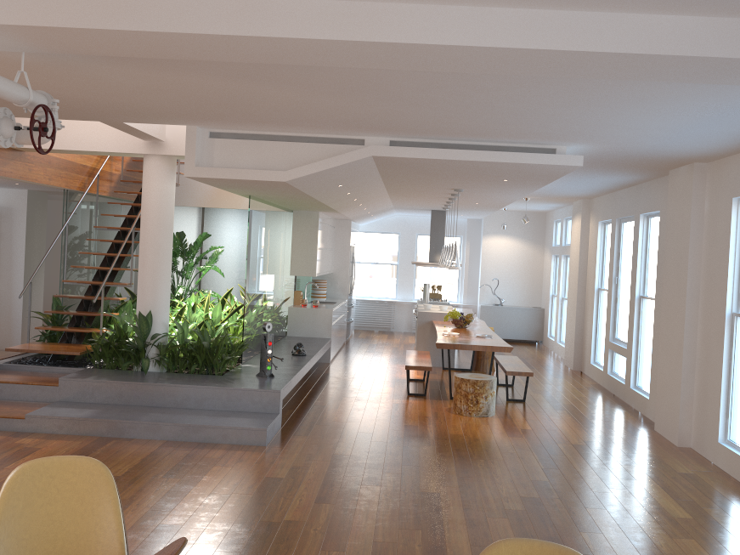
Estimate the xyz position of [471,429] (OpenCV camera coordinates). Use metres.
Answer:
(1.01, 1.50, 7.44)

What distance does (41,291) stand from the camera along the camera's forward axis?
1168 cm

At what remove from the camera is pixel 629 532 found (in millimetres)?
4782

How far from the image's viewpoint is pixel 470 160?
640 cm

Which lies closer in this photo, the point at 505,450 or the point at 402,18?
the point at 402,18

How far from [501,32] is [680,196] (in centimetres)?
478

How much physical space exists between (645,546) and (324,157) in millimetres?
3956

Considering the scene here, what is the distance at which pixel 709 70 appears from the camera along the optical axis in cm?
345

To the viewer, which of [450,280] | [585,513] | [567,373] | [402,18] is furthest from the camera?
[450,280]

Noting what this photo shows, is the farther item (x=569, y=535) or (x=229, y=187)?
(x=229, y=187)

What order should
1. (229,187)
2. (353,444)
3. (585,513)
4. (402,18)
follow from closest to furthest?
(402,18) < (585,513) < (353,444) < (229,187)

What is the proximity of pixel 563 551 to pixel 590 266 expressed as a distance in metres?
9.47

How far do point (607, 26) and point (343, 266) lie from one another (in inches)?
423

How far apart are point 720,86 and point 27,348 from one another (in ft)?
22.4

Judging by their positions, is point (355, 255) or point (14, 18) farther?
point (355, 255)

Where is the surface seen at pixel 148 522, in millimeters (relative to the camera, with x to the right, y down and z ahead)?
(-1339, 1479, 4627)

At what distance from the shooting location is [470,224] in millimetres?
16175

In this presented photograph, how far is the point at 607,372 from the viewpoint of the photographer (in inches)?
402

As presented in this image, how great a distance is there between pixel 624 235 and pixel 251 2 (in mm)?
7790

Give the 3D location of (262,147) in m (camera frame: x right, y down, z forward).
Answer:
(-0.95, -1.14, 6.63)

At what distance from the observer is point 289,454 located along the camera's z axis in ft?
20.6

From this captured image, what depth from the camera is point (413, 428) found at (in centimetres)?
737

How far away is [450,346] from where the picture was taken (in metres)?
8.59
